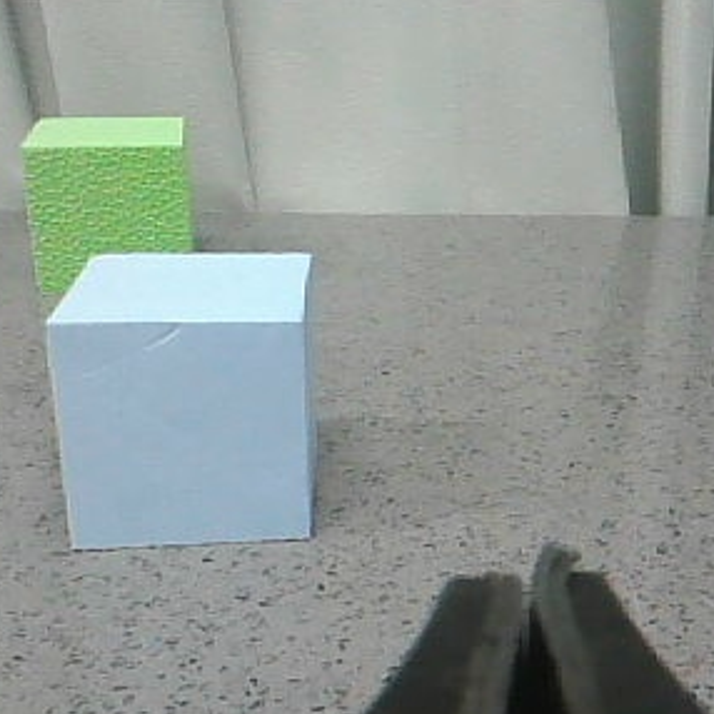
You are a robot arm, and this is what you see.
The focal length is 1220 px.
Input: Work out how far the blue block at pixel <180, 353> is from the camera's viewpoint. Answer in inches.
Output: That's 11.6 inches.
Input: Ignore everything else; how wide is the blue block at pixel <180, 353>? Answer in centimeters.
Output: Close to 6.0 centimeters.
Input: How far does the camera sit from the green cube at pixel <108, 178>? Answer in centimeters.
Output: Roughly 48.5 centimeters from the viewpoint.
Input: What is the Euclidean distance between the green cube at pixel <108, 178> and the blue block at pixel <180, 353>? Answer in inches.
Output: 8.6 inches or so.
